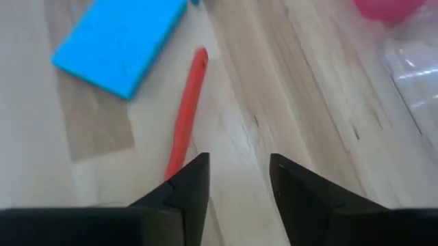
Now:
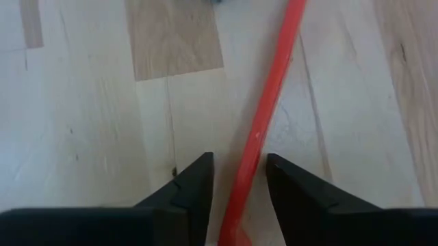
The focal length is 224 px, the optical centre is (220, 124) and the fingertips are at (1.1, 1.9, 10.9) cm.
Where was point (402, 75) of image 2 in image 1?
[257, 136]
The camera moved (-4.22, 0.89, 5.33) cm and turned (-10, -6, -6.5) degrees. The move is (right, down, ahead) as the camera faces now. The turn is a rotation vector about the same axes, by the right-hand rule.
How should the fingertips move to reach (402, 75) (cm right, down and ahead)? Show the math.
Match in image 1: (257, 136)
Lens distortion: small
With the camera's turn undone = (257, 136) rotated by (10, 6, 6.5) degrees = (282, 102)
Shift in x = 282 - 402 = -120 px
Pixels from centre = 282 - 220 = 62 px
Depth = (focal length * move right - pixels from centre * move ahead) / shift = (224 * (-4.22) - 62 * 5.33) / (-120) = (-945.28 - 330.46) / (-120) = -1275.74 / (-120) = 10.6 cm
Right of the camera = (x - centre x) * depth / focal length = (402 - 220) * 10.6 / 224 = 8.6 cm
Down from the camera = (y - centre y) * depth / focal length = (75 - 124) * 10.6 / 224 = -2.3 cm
From the fingertips = (right, down, depth) - fingertips = (8.6, -2.3, 10.6) - (1.1, 1.9, 10.9) = (7.5, -4.2, -0.3) cm
Between the fingers? no
